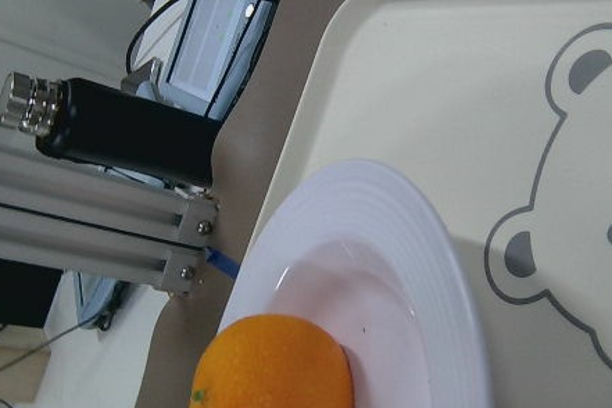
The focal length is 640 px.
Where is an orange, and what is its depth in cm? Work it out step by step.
Position in the image: (272, 394)
Edges: (189, 404), (353, 404)
Size in pixels = 353 - 189 = 164 px
True size: about 5.8 cm
Depth = focal length * true size / size in pixels = 640 * 5.8 / 164 = 22.6 cm
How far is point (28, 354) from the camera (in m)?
0.88
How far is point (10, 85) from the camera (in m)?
0.39
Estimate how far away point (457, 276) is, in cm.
15.7
